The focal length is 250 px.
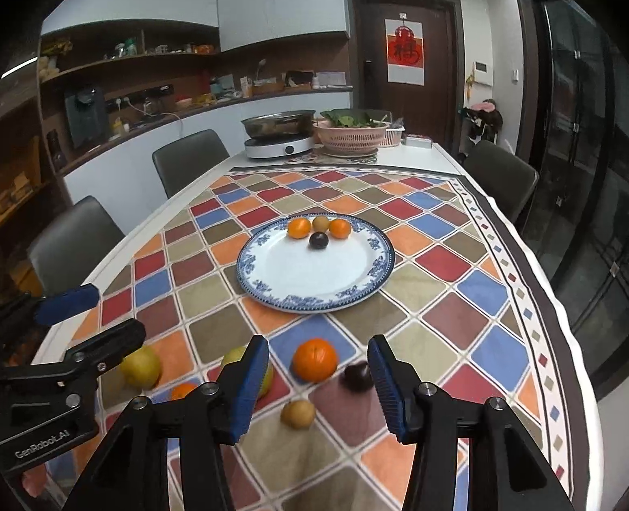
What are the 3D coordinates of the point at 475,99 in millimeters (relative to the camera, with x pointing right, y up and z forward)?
(1354, 1374, 1497)

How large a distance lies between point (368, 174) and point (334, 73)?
1660 mm

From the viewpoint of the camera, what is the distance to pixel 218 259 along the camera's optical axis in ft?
1.21

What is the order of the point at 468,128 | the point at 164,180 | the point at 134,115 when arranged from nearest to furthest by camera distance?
the point at 164,180, the point at 134,115, the point at 468,128

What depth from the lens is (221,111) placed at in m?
1.49

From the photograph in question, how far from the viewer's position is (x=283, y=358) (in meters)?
0.23

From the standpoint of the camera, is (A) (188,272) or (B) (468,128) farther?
(B) (468,128)

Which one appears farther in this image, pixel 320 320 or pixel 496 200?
pixel 496 200

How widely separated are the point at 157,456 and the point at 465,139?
238.7 cm

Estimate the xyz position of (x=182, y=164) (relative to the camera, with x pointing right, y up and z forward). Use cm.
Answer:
(-52.1, 36.9, 85.0)

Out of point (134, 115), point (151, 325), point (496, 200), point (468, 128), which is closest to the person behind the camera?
point (151, 325)

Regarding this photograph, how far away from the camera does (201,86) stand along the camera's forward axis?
5.597 ft

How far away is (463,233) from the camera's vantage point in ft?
1.26

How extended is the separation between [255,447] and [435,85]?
254.3 cm

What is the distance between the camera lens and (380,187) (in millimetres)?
540

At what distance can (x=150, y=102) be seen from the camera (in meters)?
1.17

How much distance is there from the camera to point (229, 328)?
0.869 feet

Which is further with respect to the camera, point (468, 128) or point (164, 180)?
point (468, 128)

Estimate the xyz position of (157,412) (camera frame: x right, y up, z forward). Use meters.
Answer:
(-0.054, -0.052, 0.060)

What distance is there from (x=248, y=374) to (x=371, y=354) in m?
0.06

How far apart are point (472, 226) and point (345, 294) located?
0.30 meters

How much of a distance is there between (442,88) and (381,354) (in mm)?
2485

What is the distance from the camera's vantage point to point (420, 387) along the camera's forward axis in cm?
7.1
